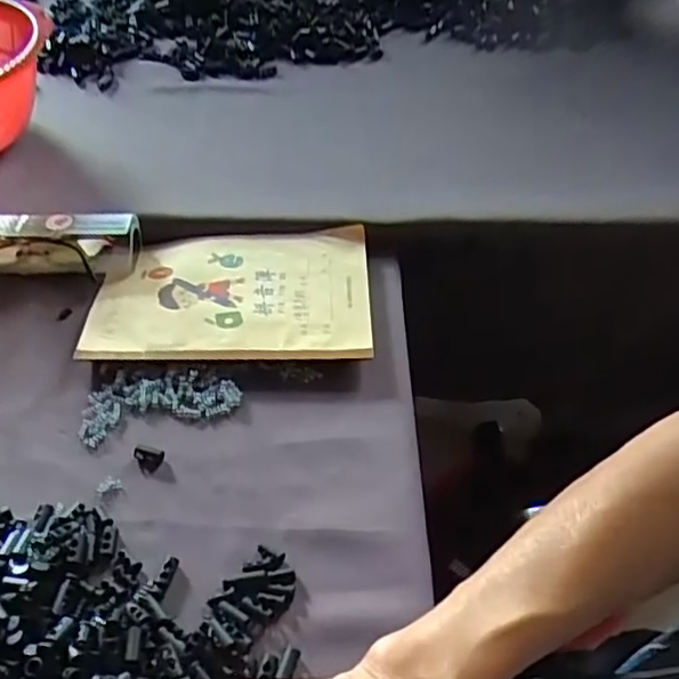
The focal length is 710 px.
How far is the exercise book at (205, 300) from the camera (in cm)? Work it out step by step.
Edge pixels: (87, 313), (371, 304)
True span ≈ 21.3 cm
Span in pixels = √((371 - 87)² + (313 - 304)²) = 284 px
Distance from the camera = focal length × true span / span in pixels = 710 × 21.3 / 284 = 53.2 cm
